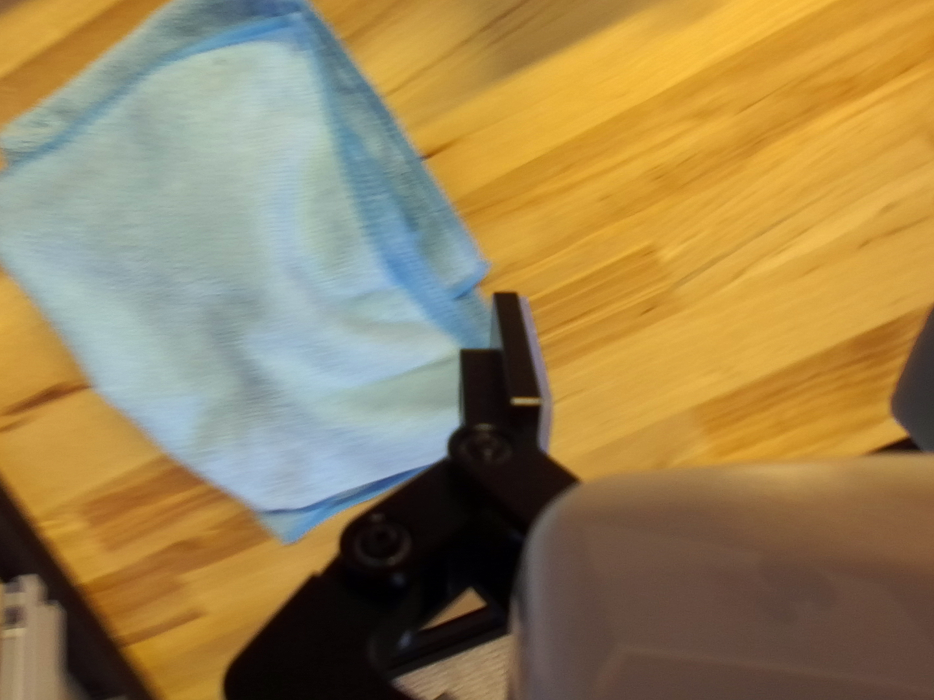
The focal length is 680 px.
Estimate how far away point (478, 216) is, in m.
0.301
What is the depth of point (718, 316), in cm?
31.0
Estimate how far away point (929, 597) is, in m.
0.063
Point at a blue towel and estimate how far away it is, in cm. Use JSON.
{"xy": [229, 239], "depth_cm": 24.4}
